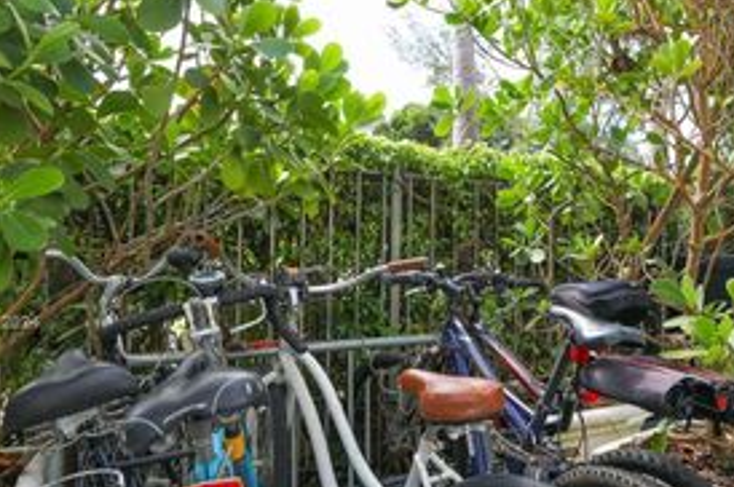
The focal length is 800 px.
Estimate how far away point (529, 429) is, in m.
1.70
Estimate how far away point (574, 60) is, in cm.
231.3
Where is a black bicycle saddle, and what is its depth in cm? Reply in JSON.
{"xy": [191, 400], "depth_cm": 109.0}
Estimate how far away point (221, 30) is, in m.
1.53
